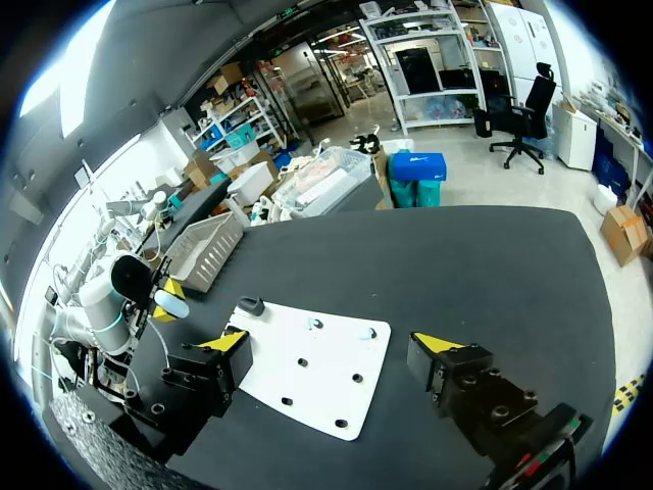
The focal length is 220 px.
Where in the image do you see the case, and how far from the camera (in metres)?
(170, 302), 0.217 metres

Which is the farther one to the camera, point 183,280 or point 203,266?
point 203,266

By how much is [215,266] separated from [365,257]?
40.7 cm

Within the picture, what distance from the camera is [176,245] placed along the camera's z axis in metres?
0.675

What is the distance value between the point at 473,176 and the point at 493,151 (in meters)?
0.624

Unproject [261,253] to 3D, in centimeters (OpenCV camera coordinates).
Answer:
(-16.8, -0.6, 50.4)

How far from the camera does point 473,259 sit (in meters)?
0.271

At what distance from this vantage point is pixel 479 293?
0.237 m

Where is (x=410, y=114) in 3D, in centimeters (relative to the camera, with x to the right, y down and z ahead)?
(112.2, -199.4, 240.5)

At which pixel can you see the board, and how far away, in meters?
(337, 393), 0.222 meters

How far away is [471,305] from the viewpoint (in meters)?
0.232

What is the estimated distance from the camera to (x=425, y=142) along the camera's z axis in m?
2.225

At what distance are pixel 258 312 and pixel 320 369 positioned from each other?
15.0 centimetres

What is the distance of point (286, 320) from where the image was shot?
1.079ft

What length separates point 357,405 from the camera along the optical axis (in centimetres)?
20.3

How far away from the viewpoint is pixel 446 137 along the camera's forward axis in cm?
213.3

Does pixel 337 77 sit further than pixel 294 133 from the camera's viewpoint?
Yes

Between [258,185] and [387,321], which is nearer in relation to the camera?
[387,321]

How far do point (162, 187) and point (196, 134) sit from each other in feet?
5.409
